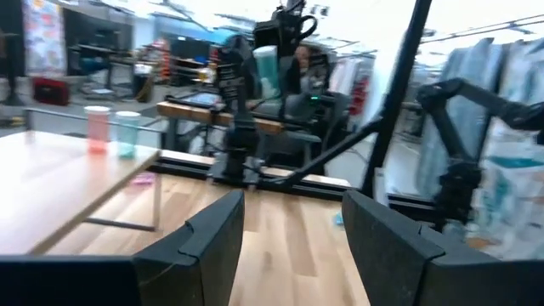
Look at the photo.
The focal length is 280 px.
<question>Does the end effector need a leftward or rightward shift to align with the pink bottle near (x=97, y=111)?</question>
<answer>Should be left.</answer>
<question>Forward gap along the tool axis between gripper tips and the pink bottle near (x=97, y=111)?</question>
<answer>That'd be 270 millimeters.</answer>
